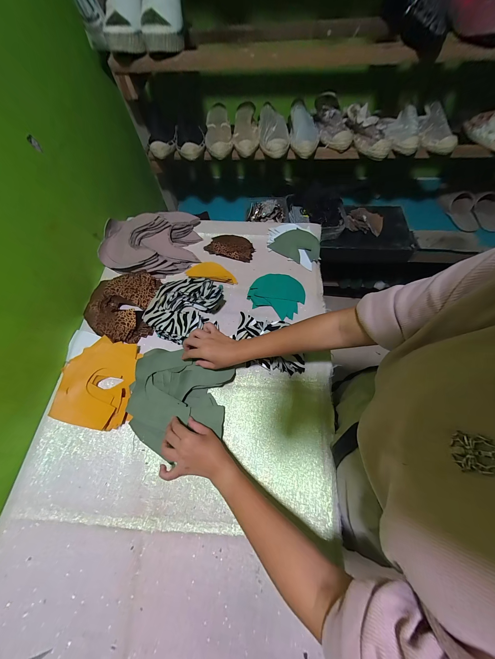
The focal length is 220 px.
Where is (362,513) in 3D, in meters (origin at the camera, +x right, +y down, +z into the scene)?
(0.167, 0.267, 0.325)

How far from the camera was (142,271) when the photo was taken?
59.6 cm

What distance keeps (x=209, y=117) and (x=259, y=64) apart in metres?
0.182

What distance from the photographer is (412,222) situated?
83.8 cm

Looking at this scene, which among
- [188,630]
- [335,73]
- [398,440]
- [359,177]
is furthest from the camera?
[359,177]

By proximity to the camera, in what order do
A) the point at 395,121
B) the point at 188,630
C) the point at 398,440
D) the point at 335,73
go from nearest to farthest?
the point at 398,440
the point at 188,630
the point at 335,73
the point at 395,121

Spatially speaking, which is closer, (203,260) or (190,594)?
(190,594)

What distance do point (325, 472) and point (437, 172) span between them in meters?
1.253

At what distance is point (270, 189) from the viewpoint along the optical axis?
1.024 meters

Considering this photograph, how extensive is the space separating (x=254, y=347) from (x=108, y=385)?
1.118 ft

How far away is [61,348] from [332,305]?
1.326 metres

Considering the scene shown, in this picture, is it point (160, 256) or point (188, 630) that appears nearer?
point (188, 630)

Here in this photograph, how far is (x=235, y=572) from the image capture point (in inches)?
14.50

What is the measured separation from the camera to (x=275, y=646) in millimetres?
331

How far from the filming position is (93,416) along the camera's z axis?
463 mm

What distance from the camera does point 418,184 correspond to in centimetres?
96.1

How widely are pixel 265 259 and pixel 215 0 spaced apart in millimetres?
766

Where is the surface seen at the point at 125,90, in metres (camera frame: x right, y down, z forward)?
(-0.312, -0.611, 0.572)

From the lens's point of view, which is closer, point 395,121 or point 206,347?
point 206,347

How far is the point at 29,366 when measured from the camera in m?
0.455

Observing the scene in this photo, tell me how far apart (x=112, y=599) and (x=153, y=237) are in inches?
29.36

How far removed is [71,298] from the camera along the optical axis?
54.3cm

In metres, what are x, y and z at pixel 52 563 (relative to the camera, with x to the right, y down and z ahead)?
(-0.331, 0.399, 0.382)
